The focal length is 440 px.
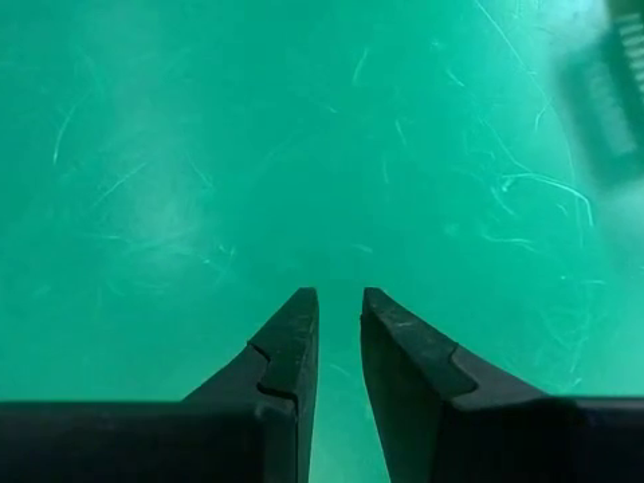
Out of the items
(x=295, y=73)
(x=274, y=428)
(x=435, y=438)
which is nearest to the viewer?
(x=274, y=428)

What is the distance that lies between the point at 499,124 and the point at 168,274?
183 millimetres

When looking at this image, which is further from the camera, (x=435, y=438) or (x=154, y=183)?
(x=154, y=183)

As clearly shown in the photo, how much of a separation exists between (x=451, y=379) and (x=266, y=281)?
0.475ft

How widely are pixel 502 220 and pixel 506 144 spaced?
1.60 inches

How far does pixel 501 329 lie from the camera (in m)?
0.223

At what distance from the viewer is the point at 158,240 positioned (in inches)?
7.66

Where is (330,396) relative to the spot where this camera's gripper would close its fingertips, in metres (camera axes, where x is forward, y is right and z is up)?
(0.095, -0.003, -0.055)

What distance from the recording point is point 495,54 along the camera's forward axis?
233mm

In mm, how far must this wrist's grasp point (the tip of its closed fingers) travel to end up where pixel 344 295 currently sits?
100

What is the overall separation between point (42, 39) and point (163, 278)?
12.2cm

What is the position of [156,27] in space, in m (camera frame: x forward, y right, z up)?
(0.201, -0.078, 0.101)

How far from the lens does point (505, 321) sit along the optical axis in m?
0.224

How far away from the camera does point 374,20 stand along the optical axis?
22.2cm

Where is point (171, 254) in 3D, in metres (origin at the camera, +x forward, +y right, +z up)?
(0.195, -0.068, -0.006)

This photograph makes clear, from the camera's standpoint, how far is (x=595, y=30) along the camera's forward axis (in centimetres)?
24.6

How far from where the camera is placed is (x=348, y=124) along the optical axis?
0.215 m

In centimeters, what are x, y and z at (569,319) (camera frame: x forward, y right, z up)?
(23.0, 12.8, -4.1)

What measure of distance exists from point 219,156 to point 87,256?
74mm

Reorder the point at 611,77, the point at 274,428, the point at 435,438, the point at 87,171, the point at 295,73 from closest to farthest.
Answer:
the point at 274,428 < the point at 435,438 < the point at 87,171 < the point at 295,73 < the point at 611,77

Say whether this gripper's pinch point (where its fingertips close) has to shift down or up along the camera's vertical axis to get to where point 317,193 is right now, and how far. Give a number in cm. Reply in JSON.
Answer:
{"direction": "up", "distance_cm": 4.0}

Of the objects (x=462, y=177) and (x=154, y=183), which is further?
(x=462, y=177)

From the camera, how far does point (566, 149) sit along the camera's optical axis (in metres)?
0.237

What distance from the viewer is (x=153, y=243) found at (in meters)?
0.194

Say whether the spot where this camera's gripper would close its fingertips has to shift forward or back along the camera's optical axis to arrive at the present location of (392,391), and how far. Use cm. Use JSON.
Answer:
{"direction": "back", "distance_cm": 2.8}

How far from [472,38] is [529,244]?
0.113 metres

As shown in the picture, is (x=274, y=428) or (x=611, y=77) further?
(x=611, y=77)
